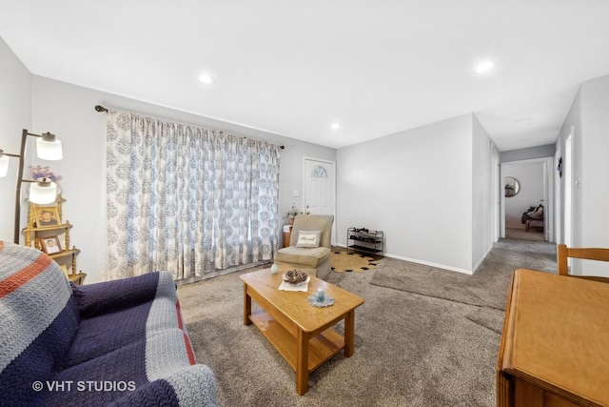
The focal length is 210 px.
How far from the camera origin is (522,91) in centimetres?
243

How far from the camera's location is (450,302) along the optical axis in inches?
90.6

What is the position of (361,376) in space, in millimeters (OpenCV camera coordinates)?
(371, 1135, 1366)

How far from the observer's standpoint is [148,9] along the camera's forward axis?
1.40 metres

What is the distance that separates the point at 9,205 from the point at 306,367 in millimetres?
2830

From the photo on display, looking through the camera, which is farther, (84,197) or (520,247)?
(520,247)

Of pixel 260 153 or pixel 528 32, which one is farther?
pixel 260 153

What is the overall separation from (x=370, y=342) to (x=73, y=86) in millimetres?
3932

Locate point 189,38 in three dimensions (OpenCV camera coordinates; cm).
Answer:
(-91, -130, 165)

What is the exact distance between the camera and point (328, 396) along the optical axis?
4.07ft

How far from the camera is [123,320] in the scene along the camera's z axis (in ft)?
4.12

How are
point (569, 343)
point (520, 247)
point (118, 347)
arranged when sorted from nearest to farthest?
point (569, 343) → point (118, 347) → point (520, 247)

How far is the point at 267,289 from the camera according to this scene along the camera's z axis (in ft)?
5.68

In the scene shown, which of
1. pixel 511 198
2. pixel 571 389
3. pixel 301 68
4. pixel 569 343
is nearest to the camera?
pixel 571 389

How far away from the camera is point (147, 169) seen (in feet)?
8.55

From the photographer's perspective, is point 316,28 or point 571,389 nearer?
point 571,389

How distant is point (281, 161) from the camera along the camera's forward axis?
4008mm

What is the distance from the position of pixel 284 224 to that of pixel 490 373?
10.6ft

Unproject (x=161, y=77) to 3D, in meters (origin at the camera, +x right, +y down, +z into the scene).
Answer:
(-1.48, -1.30, 2.16)

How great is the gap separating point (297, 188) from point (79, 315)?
134 inches

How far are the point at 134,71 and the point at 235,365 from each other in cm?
277

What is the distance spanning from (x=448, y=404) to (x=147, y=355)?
1627 millimetres

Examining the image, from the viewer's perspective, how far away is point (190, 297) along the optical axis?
2.44 metres
